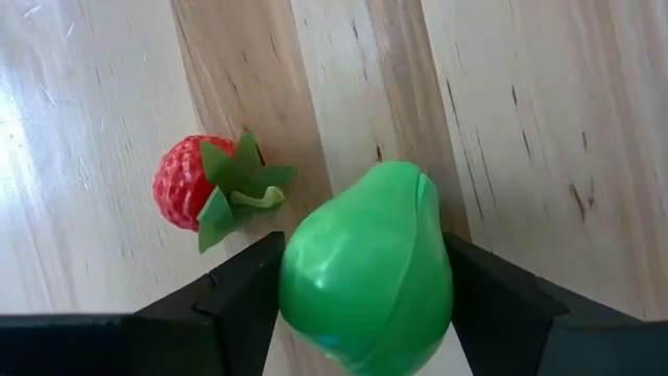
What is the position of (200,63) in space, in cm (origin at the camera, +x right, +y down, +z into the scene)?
(-4.9, -4.6, 12.2)

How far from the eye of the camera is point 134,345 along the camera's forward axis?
36 mm

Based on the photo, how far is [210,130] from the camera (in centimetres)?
12.4

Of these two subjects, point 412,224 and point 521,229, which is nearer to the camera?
point 412,224

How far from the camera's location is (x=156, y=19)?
0.123 meters

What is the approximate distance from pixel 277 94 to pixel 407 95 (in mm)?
45

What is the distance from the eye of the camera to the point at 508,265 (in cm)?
8.1

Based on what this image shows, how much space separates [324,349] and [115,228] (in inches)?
4.02

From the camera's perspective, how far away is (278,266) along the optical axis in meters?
0.094

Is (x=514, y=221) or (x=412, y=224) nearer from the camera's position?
(x=412, y=224)

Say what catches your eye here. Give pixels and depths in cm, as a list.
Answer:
- green toy pear (365,267): 7.5 cm
- red strawberry (194,183): 9.6 cm

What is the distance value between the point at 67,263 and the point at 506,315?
15.9 cm

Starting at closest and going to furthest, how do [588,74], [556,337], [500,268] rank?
[556,337] → [500,268] → [588,74]

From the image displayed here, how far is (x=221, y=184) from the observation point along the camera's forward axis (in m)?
0.099

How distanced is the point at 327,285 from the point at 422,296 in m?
0.022

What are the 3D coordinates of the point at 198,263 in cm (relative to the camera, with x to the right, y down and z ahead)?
(-5.2, 2.8, 12.8)

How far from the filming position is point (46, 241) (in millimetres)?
136

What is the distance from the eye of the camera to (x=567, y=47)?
10.7cm
